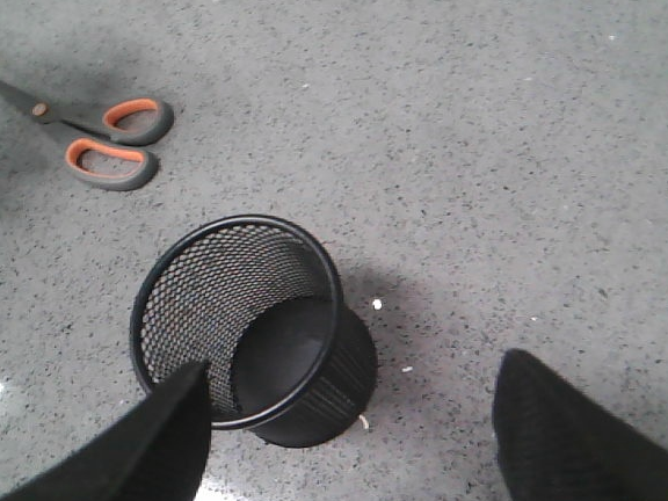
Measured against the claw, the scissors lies left.
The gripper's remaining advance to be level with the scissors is 33.7 centimetres.
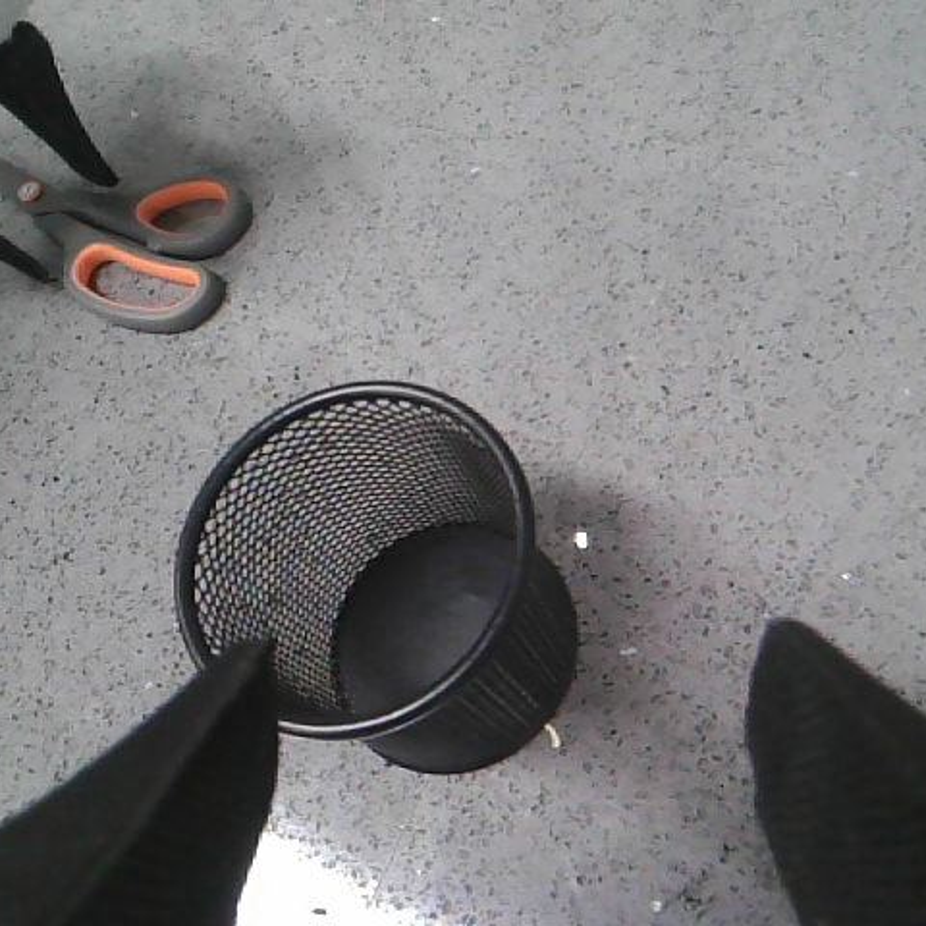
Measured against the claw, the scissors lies left.
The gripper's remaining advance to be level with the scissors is 32.8 centimetres.
